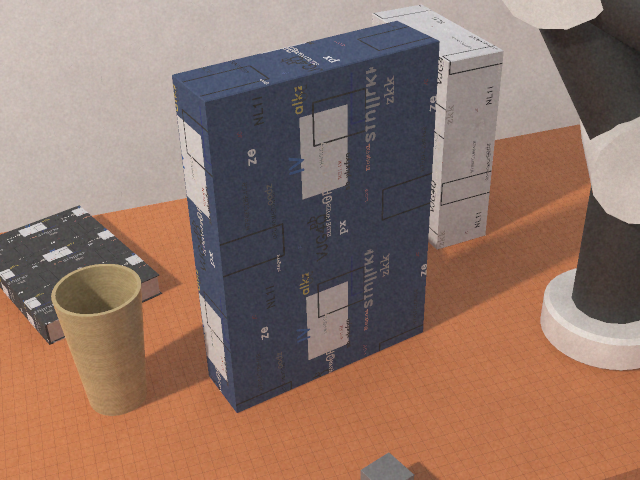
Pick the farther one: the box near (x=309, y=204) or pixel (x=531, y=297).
pixel (x=531, y=297)
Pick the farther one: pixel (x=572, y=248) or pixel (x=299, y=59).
pixel (x=572, y=248)
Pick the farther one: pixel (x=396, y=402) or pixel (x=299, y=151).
pixel (x=396, y=402)
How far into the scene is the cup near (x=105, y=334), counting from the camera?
0.655 m
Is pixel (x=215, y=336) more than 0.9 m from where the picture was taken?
nope
